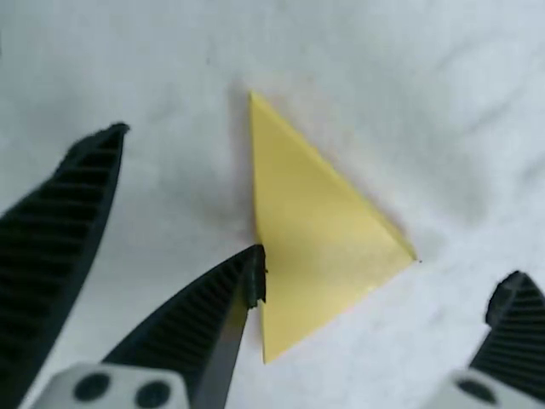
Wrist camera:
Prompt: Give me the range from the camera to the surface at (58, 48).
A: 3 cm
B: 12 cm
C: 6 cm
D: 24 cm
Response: B

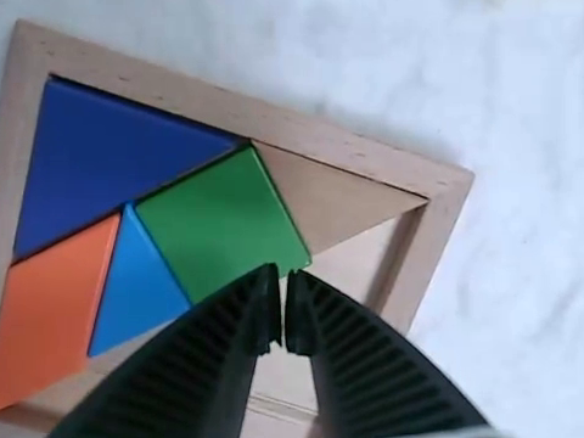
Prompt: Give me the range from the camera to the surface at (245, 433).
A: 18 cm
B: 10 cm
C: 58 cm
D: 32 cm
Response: A

